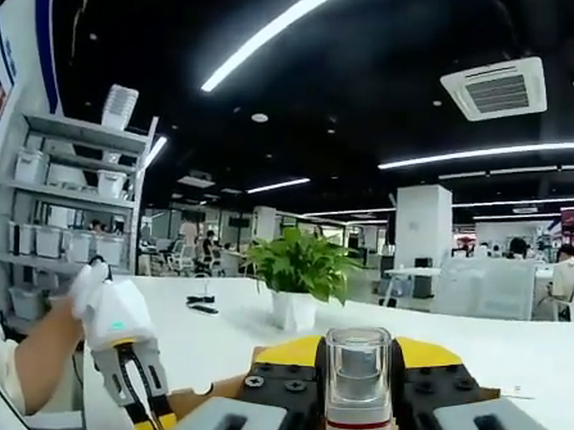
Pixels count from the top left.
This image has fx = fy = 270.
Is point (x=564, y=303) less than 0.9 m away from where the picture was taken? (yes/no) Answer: no
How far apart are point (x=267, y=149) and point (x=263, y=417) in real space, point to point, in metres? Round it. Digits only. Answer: 4.6
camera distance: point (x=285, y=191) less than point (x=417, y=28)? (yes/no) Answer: no
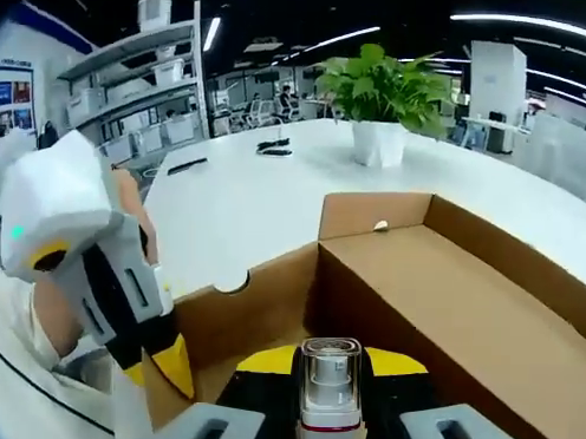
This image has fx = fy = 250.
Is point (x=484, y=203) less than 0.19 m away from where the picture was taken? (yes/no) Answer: no
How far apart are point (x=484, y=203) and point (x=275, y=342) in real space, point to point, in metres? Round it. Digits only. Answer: 0.5
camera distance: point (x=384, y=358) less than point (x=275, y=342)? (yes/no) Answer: yes
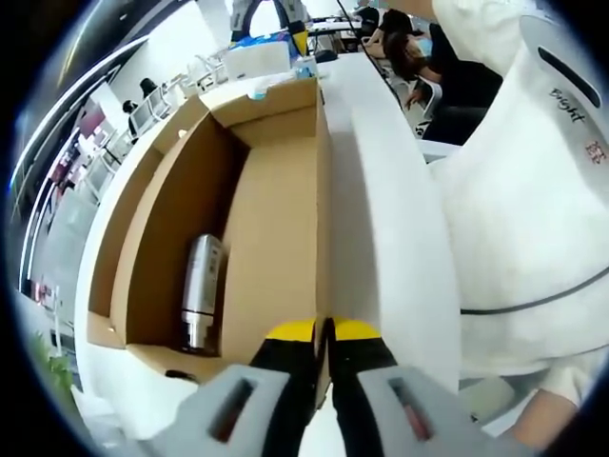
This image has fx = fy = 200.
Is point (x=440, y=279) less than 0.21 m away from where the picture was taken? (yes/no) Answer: yes
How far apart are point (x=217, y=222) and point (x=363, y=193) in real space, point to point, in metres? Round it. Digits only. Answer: 0.2
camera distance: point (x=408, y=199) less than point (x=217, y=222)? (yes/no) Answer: yes
